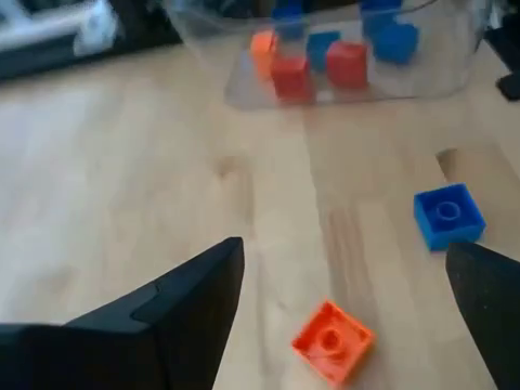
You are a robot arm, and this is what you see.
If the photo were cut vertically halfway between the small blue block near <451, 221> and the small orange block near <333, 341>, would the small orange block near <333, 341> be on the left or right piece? left
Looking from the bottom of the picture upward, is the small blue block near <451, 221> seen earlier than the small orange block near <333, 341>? no
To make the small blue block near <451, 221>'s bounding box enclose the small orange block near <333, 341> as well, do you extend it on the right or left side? left
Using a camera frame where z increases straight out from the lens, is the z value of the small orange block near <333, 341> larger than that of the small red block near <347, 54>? no
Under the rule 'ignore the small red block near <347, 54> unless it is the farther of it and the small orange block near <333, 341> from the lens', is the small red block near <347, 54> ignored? no
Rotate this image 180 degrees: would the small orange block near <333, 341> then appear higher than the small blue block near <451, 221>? yes
